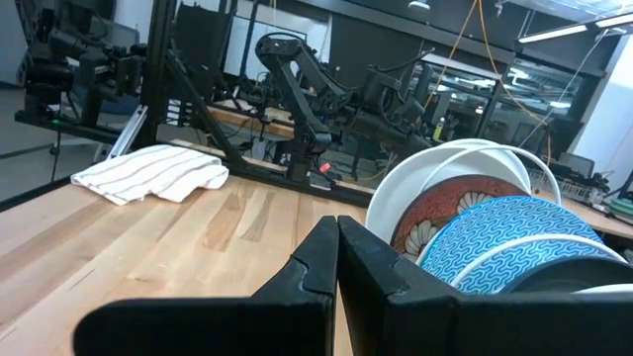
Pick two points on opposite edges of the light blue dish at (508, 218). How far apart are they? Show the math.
Actual span ≈ 15.1 cm
Opposite edges: (427, 252), (573, 214)
Apparent span = √((573 - 427)² + (252 - 214)²) = 151 px
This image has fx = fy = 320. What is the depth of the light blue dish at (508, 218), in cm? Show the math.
Distance = focal length · actual span / apparent span = 320 · 15.1 / 151 = 32.0 cm
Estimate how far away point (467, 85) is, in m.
4.287
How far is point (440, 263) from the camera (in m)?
0.310
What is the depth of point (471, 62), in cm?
430.7
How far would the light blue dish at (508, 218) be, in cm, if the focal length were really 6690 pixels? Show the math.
Distance = focal length · actual span / apparent span = 6690 · 15.1 / 151 = 669.0 cm
